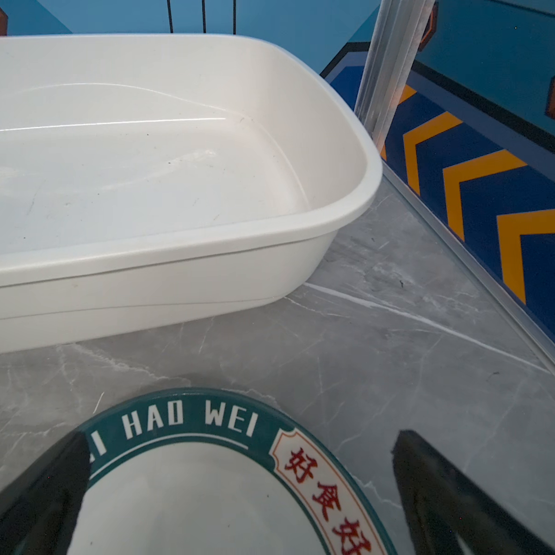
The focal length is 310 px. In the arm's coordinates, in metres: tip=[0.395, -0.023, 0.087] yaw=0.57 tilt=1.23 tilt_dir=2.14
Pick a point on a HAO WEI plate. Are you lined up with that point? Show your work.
HAO WEI plate: at (191, 479)
Spot straight below the gripper: (234, 497)
Error right in the picture ≈ -0.021 m
Error up in the picture ≈ 0.008 m
Picture right, in the arm's axes = (cos(yaw), sin(yaw)) = (cos(0.57), sin(0.57)) = (0.842, 0.540)
Picture up, in the arm's axes = (-sin(yaw), cos(yaw)) = (-0.540, 0.842)
Move = error right · picture right + error up · picture up = -0.021 · (0.842, 0.540) + 0.008 · (-0.540, 0.842) = (-0.022, -0.005) m
Goal = tip + move = (0.395, -0.023) + (-0.022, -0.005) = (0.373, -0.028) m
Length of the move = √((-0.022)² + (-0.005)²) = 0.023 m
Lined up (within 0.02 m)? 0.023 ≥ 0.02, so no
